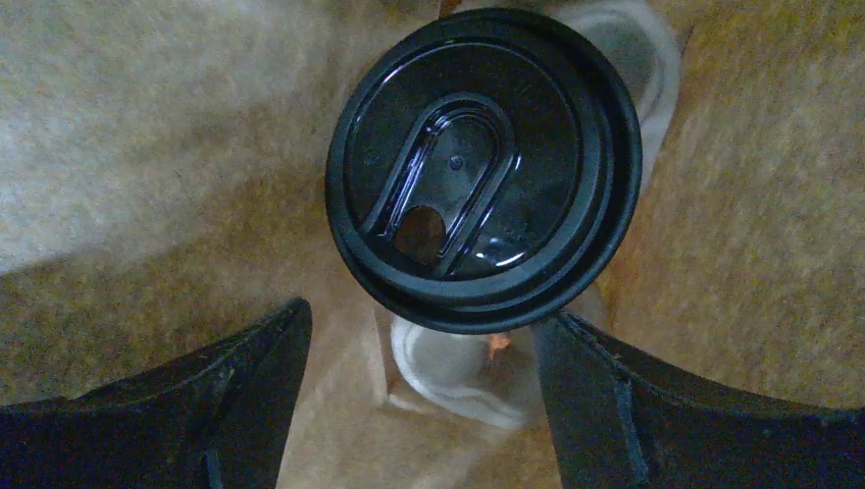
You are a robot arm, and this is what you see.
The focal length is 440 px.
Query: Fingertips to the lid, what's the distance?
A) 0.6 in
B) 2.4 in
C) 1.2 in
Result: B
